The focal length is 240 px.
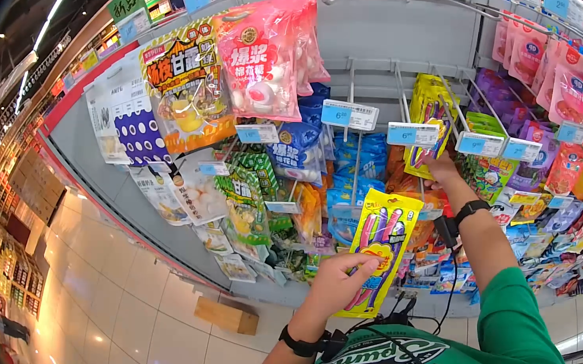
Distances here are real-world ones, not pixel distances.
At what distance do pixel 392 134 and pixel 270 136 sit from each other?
0.21 m

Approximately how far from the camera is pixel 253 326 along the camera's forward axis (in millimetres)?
1371

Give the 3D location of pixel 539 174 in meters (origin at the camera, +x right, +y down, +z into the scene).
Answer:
(0.536, -0.022, 0.321)

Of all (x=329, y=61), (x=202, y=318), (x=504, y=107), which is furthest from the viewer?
(x=202, y=318)

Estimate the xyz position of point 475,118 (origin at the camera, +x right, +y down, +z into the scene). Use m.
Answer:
(0.412, -0.153, 0.423)

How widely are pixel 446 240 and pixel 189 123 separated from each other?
0.57 meters

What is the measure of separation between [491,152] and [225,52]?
49.7 cm

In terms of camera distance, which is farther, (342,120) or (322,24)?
(322,24)

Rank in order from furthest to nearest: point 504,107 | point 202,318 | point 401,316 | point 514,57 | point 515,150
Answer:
1. point 202,318
2. point 401,316
3. point 504,107
4. point 514,57
5. point 515,150

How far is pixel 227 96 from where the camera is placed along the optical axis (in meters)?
0.46

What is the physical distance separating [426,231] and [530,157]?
1.367 ft

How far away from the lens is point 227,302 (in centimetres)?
158.0

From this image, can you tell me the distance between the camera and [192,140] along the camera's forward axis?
48.0 centimetres

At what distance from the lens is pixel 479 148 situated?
1.004 feet

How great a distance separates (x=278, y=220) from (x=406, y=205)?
430 millimetres

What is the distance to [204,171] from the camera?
1.822ft

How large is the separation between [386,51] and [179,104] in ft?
1.84

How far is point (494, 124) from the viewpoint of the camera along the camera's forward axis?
389mm

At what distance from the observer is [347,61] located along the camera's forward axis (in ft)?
2.05

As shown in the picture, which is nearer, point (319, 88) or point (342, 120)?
point (342, 120)

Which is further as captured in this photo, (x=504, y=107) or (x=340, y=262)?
(x=504, y=107)

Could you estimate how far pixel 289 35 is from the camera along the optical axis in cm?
34.3

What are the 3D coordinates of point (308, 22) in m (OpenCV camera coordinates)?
(0.019, -0.309, 0.396)
